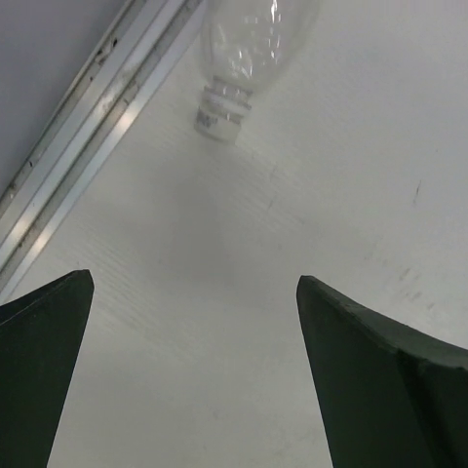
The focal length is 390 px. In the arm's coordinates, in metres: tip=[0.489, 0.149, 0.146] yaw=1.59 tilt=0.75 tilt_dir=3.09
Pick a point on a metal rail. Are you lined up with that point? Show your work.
Metal rail: at (61, 185)
Where the gripper would land if lowered vertically: (188, 238)
Gap right in the image ≈ -0.087 m
Gap up in the image ≈ 0.037 m
Image right, in the arm's axes = (cos(yaw), sin(yaw)) = (cos(1.59), sin(1.59)) = (-0.019, 1.000)
Image up, in the arm's axes = (-sin(yaw), cos(yaw)) = (-1.000, -0.019)
Move = gap right * image right + gap up * image up = -0.087 * (-0.019, 1.000) + 0.037 * (-1.000, -0.019) = (-0.035, -0.088) m
New position = tip + move = (0.489, 0.149) + (-0.035, -0.088) = (0.454, 0.061) m
Length of the move = sqrt((-0.035)^2 + (-0.088)^2) = 0.095 m
Lined up (within 0.02 m)? 0.095 >= 0.02, so no
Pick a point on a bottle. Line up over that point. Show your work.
Bottle: at (239, 54)
Where the gripper would land if lowered vertically: (188, 238)
Gap right in the image ≈ 0.033 m
Gap up in the image ≈ 0.124 m
Image right, in the arm's axes = (cos(yaw), sin(yaw)) = (cos(1.59), sin(1.59)) = (-0.019, 1.000)
Image up, in the arm's axes = (-sin(yaw), cos(yaw)) = (-1.000, -0.019)
Move = gap right * image right + gap up * image up = 0.033 * (-0.019, 1.000) + 0.124 * (-1.000, -0.019) = (-0.125, 0.031) m
New position = tip + move = (0.489, 0.149) + (-0.125, 0.031) = (0.364, 0.180) m
Length of the move = sqrt((-0.125)^2 + 0.031^2) = 0.129 m
Lined up before moving (within 0.02 m)? 0.129 >= 0.02, so no
